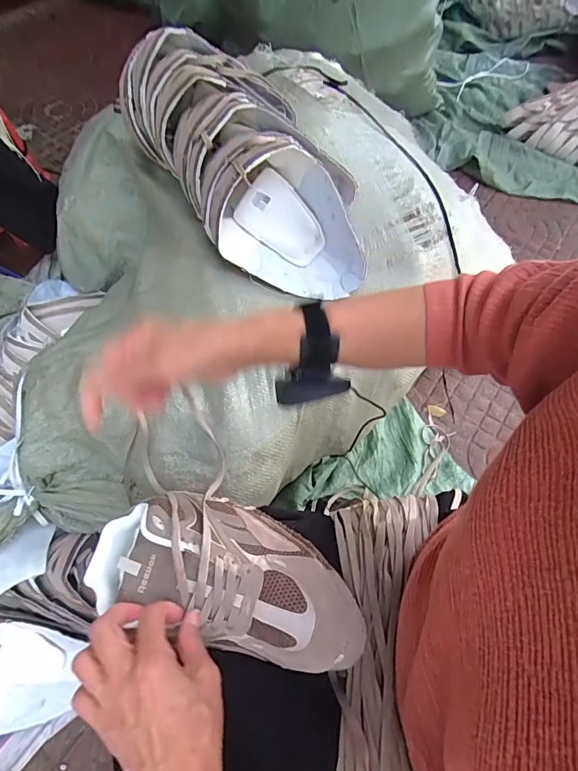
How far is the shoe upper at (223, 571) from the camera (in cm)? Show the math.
Opposite edges: (100, 535), (365, 630)
Real size ≈ 27.2 cm
Size in pixels = sqrt((365 - 100)^2 + (630 - 535)^2) = 282 px
Focal length ≈ 410 px
Depth = focal length * real size / size in pixels = 410 * 27.2 / 282 = 39.5 cm
